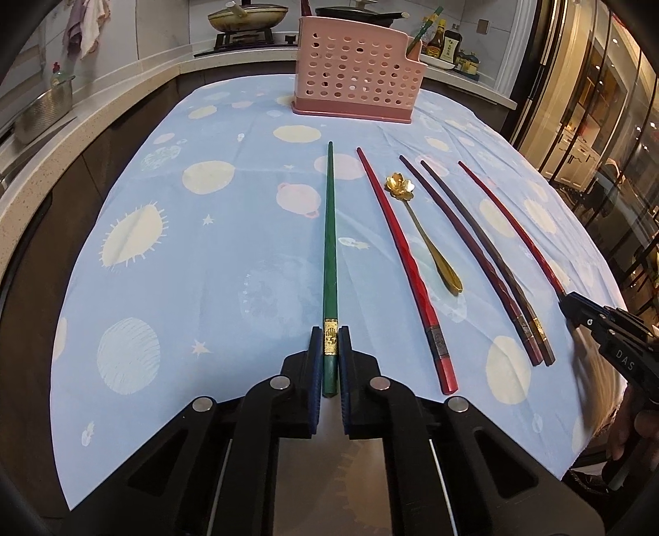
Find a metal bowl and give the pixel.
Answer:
(41, 111)

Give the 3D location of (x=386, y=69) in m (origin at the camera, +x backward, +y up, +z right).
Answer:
(-0.259, 0.268, 0.077)

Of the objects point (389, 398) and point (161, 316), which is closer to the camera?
point (389, 398)

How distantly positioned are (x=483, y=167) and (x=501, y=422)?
315mm

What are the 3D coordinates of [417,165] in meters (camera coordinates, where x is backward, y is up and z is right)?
(-0.250, 0.112, 0.096)

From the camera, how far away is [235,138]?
0.795ft

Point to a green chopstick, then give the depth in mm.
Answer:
(330,230), 171 mm

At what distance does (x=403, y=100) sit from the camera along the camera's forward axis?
308mm

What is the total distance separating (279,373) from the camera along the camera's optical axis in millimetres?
114

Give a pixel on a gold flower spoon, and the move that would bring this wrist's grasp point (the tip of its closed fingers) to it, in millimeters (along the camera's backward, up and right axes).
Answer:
[424,235], offset (-52, 59, 72)

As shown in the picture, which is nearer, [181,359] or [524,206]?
[181,359]

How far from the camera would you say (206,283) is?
0.453 feet

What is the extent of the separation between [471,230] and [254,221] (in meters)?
0.179

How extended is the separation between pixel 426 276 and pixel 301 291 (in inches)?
3.24

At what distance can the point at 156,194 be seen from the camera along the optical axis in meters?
0.179

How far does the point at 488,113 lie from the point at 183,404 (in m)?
1.256

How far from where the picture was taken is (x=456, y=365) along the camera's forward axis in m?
0.124

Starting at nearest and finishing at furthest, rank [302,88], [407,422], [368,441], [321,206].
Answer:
[407,422]
[368,441]
[321,206]
[302,88]

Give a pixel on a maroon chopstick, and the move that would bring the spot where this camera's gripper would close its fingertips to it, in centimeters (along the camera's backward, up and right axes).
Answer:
(478, 255), offset (-4.5, 4.4, 11.7)

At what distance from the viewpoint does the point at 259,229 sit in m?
0.167

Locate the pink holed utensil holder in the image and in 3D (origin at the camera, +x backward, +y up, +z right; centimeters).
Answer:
(356,81), at (-27.1, 24.9, 3.5)

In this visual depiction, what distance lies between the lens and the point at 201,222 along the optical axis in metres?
0.165
